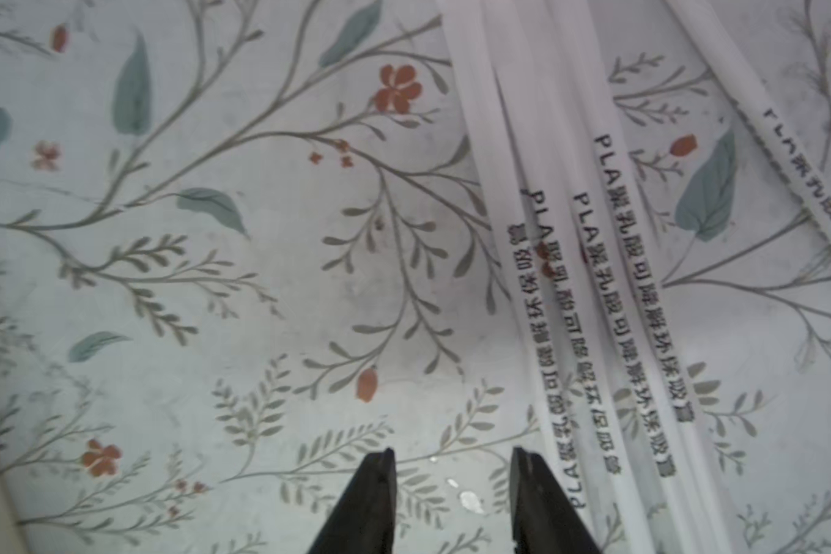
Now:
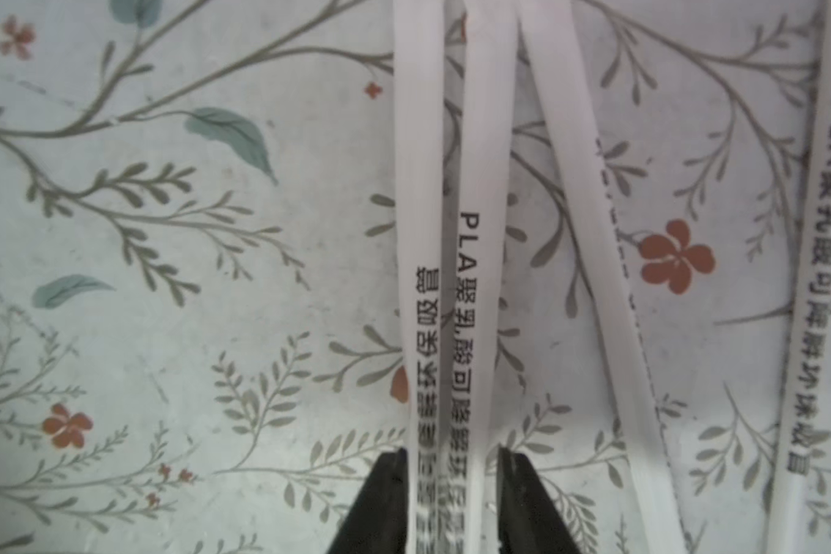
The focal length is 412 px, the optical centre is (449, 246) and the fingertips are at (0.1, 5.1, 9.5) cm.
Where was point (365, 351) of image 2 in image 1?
[332, 363]
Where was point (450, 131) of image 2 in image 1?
[378, 180]
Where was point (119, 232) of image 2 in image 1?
[132, 293]
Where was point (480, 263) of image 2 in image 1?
[413, 279]
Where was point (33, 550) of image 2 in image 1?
out of view
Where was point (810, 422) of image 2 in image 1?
[680, 379]
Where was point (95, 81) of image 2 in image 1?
[105, 180]
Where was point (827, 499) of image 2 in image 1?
[727, 439]
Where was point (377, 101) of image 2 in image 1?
[319, 166]
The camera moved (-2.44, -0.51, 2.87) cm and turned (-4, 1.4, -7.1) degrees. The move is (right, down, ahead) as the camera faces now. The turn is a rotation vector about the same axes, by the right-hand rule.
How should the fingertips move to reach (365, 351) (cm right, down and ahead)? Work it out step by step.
In image 1: (332, 363)
Lens distortion: small
With the camera's turn undone = (332, 363) rotated by (4, -1.4, 7.1) degrees = (311, 318)
Shift in x = 311 − 365 = -54 px
Pixels from centre = 311 − 449 = -138 px
Depth = (focal length × move right − pixels from centre × move ahead) ÷ shift = (412 × (-2.44) − (-138) × 2.87) ÷ (-54) = (-1005.28 − (-396.06)) ÷ (-54) = -609.22 ÷ (-54) = 11.3 cm
Right of the camera ≈ -2.3 cm
Down from the camera ≈ 2.7 cm
Offset = (right, down, depth) − fingertips = (-2.3, 2.7, 11.3) − (0.1, 5.1, 9.5) = (-2.4, -2.4, 1.8) cm
Between the fingers? no
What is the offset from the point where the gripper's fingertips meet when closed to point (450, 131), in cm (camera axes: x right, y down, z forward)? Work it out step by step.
In image 1: (378, 180)
Lens distortion: small
With the camera's turn undone = (378, 180) rotated by (4, -1.4, 7.1) degrees = (377, 141)
Shift in x = 377 − 450 = -73 px
Pixels from centre = 377 − 449 = -72 px
Depth = (focal length × move right − pixels from centre × move ahead) ÷ shift = (412 × (-2.44) − (-72) × 2.87) ÷ (-73) = (-1005.28 − (-206.64)) ÷ (-73) = -798.64 ÷ (-73) = 10.9 cm
Right of the camera ≈ 0.0 cm
Down from the camera ≈ -2.9 cm
Offset = (right, down, depth) − fingertips = (0.0, -2.9, 10.9) − (0.1, 5.1, 9.5) = (-0.1, -8.0, 1.4) cm
Between the fingers? no
